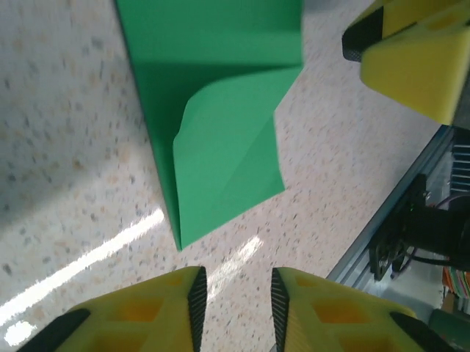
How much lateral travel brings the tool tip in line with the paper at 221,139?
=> left: 1.0cm
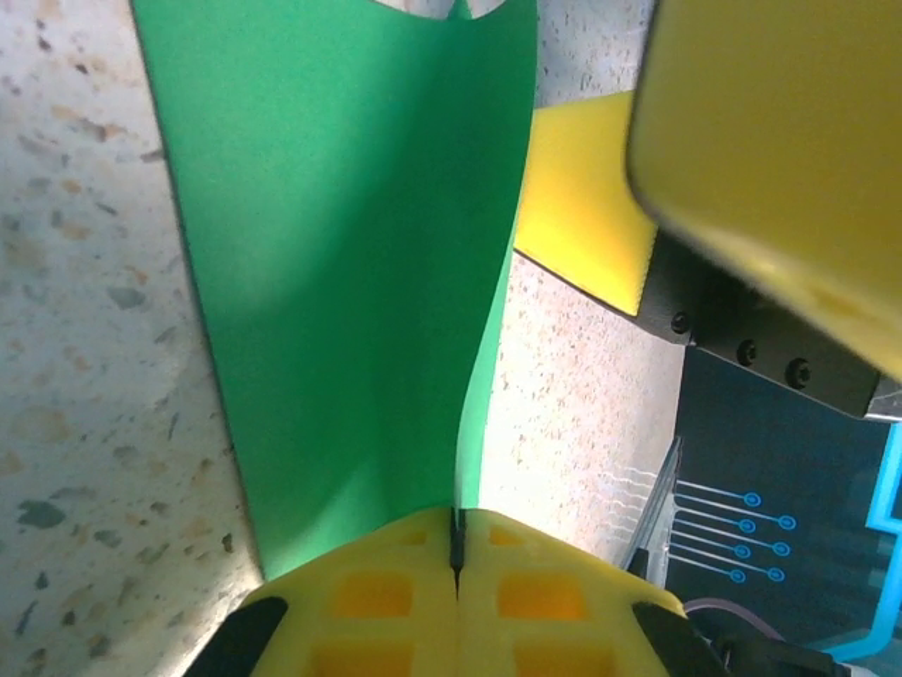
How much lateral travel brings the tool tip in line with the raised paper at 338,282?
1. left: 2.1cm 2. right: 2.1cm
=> 1
